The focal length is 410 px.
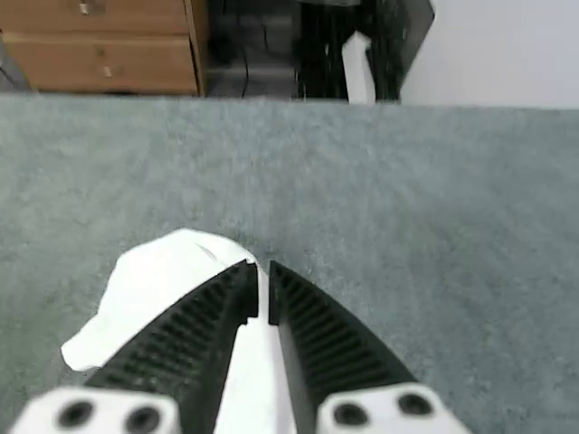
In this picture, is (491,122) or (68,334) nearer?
(68,334)

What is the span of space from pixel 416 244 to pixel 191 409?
0.317 metres

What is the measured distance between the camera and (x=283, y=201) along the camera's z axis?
376mm

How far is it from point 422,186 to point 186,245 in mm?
224

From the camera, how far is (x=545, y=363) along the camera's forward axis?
1.058 ft

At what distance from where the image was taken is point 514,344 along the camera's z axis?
0.328 meters

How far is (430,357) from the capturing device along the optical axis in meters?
0.325

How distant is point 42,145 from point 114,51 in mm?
937

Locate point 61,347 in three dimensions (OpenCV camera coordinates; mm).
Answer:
(-173, 106, 321)

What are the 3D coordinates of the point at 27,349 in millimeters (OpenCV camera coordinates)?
(-200, 108, 321)

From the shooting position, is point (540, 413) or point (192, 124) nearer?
point (540, 413)

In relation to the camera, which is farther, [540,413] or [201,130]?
[201,130]

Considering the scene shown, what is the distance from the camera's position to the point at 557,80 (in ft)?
1.941

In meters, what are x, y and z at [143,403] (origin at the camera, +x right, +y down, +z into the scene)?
(-0.025, 0.034, 0.073)

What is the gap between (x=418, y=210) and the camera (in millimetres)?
378

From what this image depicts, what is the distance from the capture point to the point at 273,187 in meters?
0.381

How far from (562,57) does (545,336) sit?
44.2cm

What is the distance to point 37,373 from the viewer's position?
31.2 cm

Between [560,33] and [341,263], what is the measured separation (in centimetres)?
50.0

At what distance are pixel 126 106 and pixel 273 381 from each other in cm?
30.1

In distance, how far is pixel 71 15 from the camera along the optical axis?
3.622ft
